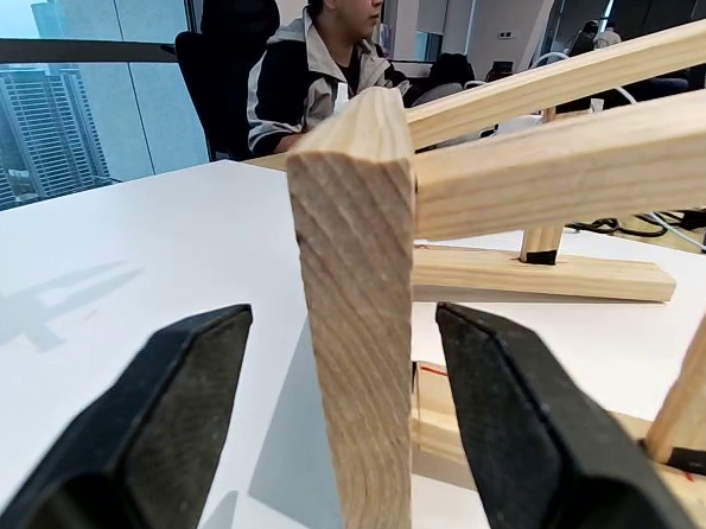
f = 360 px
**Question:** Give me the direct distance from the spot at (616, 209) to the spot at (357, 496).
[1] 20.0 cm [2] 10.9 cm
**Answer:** 2

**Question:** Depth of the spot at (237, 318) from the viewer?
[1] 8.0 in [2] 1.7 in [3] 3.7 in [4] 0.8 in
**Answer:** 3

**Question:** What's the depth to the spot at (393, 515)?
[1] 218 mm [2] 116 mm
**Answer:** 2

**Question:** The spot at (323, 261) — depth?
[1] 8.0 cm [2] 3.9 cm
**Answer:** 1

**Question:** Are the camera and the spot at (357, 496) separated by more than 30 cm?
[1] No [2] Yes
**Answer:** 1

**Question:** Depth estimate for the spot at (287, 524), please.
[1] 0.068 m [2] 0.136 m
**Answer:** 2

